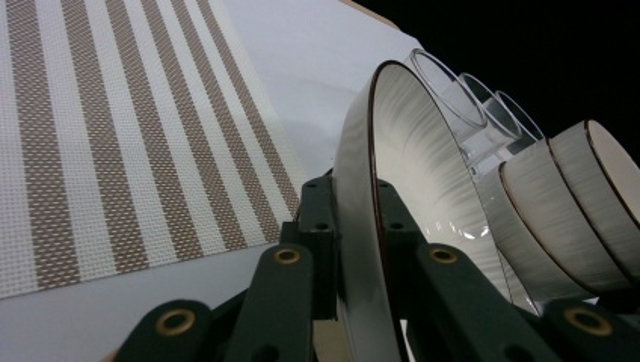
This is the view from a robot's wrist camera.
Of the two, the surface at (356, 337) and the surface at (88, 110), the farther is the surface at (88, 110).
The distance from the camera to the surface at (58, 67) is 15.7 cm.
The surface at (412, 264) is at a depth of 7.3 cm.
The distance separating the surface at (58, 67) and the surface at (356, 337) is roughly 18.3 cm.
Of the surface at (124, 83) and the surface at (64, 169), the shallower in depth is the surface at (64, 169).
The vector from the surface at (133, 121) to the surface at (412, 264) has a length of 15.5 cm.
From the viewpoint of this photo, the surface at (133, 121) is 16.4 cm away.
